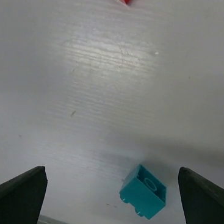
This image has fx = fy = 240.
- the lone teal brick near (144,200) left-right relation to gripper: right
